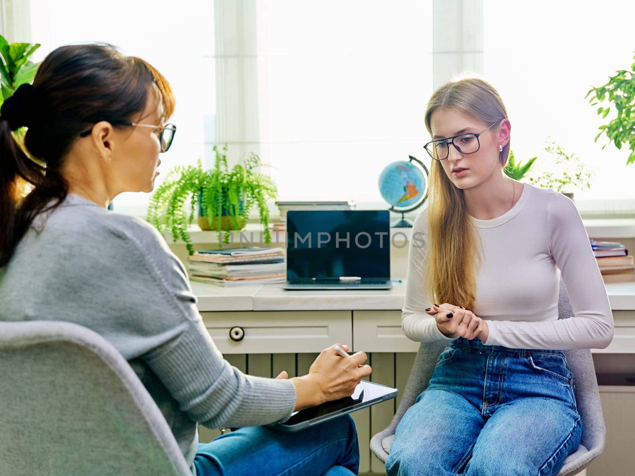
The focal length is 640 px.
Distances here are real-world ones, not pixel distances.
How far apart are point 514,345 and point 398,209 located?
3.30 feet

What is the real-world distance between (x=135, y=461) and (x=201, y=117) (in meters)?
1.95

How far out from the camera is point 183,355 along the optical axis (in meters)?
0.82

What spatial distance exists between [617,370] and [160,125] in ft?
6.53

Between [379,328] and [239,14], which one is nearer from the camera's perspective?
[379,328]

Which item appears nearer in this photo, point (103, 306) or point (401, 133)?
point (103, 306)

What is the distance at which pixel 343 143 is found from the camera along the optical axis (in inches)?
97.9

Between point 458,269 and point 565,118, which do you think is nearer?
point 458,269

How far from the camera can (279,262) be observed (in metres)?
2.14

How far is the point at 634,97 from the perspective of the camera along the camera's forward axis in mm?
2030

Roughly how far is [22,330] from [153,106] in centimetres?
42

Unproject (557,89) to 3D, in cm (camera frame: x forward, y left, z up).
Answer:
(240, -90, 55)

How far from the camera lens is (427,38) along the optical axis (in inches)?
96.3

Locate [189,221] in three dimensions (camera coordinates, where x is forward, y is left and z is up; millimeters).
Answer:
(2338, 464, 60)

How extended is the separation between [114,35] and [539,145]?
5.59ft

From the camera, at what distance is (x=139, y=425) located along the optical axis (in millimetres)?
694

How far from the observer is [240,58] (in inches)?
97.9

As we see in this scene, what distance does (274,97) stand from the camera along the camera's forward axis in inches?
98.8

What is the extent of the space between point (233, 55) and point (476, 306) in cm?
151

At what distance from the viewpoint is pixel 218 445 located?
1.02 metres

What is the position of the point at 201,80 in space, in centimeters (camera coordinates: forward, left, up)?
(250, 45, 61)

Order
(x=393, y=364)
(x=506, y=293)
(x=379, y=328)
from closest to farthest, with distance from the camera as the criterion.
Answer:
(x=506, y=293)
(x=379, y=328)
(x=393, y=364)

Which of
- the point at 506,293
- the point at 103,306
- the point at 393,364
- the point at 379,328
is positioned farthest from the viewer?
the point at 393,364
